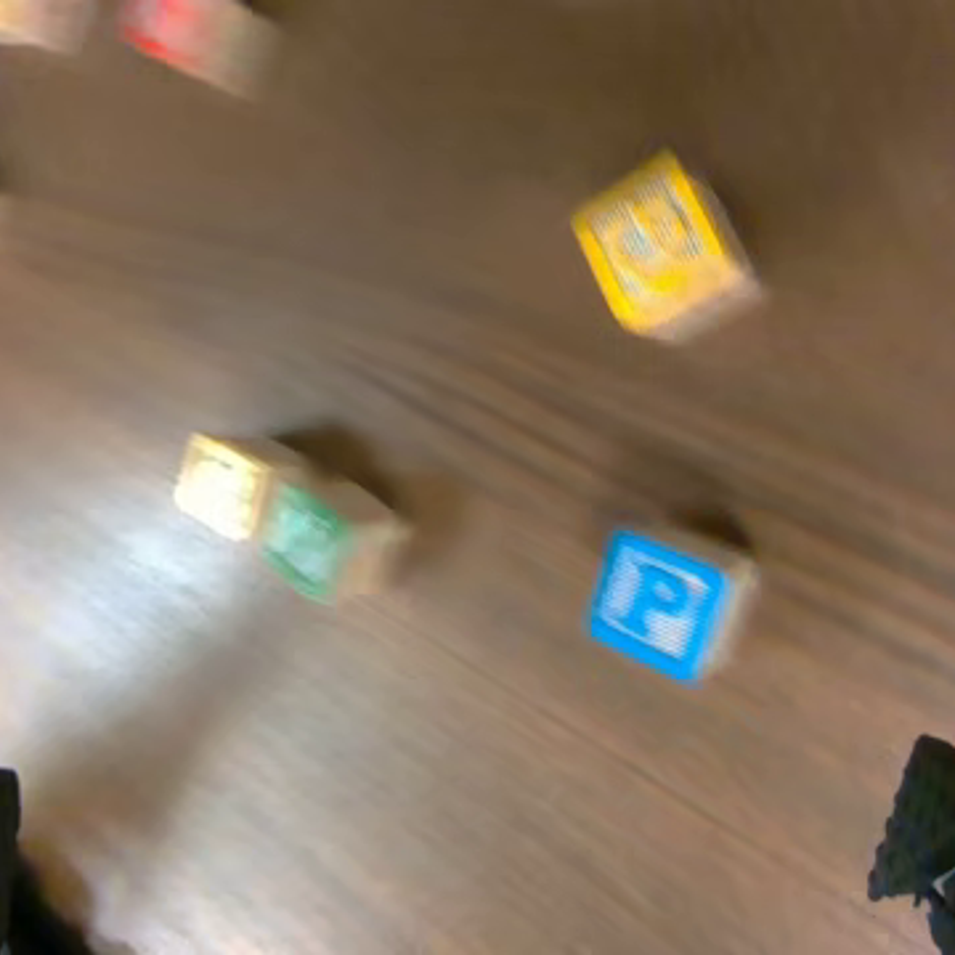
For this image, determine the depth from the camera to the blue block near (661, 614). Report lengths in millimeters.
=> 215 mm
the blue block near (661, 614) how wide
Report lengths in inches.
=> 1.3 in
